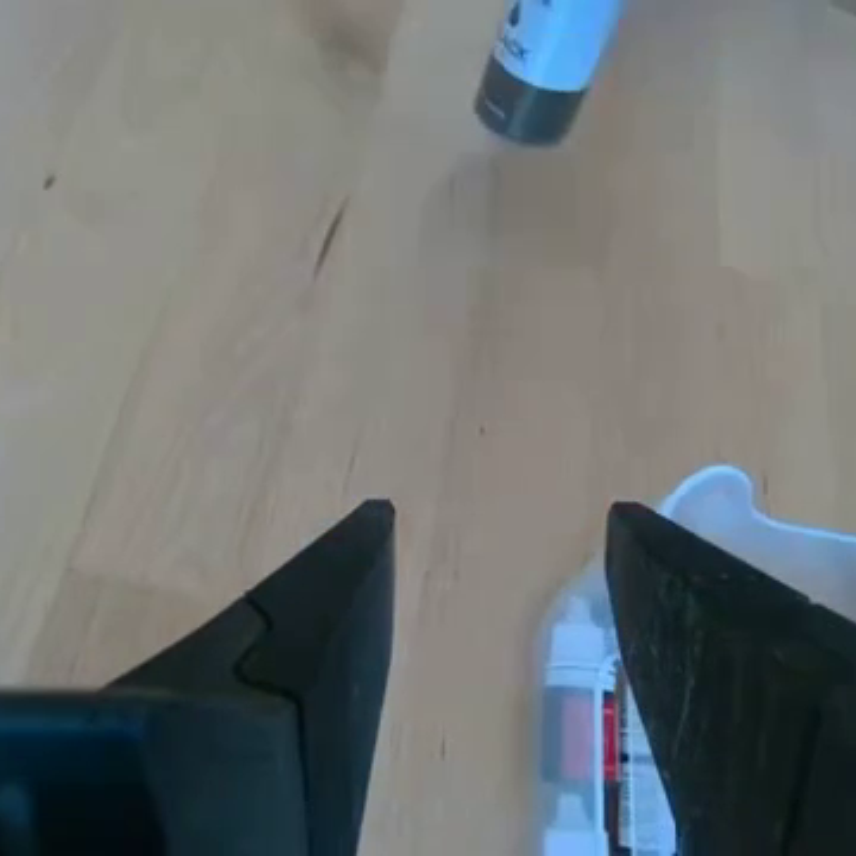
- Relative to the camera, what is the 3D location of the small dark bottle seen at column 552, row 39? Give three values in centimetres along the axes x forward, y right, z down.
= [25.9, 4.3, -13.2]
